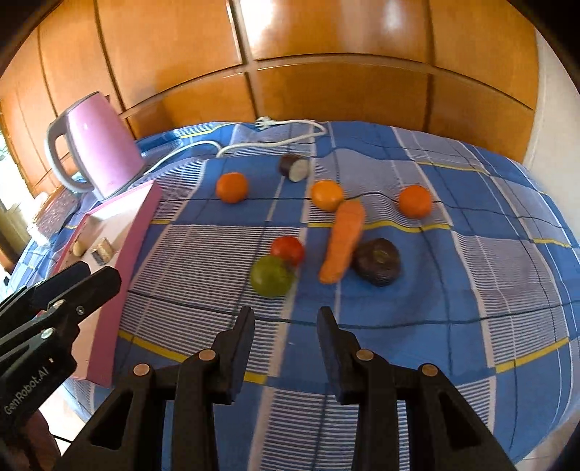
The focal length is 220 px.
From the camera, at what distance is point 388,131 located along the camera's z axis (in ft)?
1.18

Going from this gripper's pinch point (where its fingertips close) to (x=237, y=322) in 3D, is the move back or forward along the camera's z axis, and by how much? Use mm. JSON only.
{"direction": "back", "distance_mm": 26}

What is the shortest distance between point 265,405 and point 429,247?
0.20 metres

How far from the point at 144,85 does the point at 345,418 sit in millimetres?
711

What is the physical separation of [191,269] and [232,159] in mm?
204

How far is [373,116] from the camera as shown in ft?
1.29

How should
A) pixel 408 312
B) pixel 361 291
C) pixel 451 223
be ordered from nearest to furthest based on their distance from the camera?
1. pixel 408 312
2. pixel 361 291
3. pixel 451 223

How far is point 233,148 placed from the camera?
0.35 m

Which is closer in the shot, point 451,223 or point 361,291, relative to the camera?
point 361,291

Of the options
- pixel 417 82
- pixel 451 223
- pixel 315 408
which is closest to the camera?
pixel 315 408

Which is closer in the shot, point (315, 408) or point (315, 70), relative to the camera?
point (315, 408)

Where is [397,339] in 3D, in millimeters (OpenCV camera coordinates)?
(81, 62, 138)

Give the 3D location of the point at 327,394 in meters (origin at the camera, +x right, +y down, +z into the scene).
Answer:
(0.027, 0.092, 0.122)

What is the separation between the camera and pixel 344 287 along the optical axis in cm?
17.6

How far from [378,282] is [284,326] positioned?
0.08 meters

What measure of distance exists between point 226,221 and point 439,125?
51.0 cm

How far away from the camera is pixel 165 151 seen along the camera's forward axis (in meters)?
0.47

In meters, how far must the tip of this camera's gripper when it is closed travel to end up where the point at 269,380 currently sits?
0.05

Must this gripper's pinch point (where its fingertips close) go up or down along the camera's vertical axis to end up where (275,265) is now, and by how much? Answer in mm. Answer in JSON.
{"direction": "up", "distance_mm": 27}

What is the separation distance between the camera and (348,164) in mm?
292

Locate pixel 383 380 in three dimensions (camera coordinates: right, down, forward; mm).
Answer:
(33, 43, 61)

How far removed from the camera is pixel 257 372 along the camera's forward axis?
0.452 feet

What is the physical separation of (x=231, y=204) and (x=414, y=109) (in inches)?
17.36

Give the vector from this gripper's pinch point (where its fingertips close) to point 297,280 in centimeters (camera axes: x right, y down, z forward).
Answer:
(0.9, -1.3, 5.8)

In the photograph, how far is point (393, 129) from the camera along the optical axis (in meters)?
0.36

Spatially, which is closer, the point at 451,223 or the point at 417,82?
the point at 451,223

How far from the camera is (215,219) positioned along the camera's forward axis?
0.844 ft
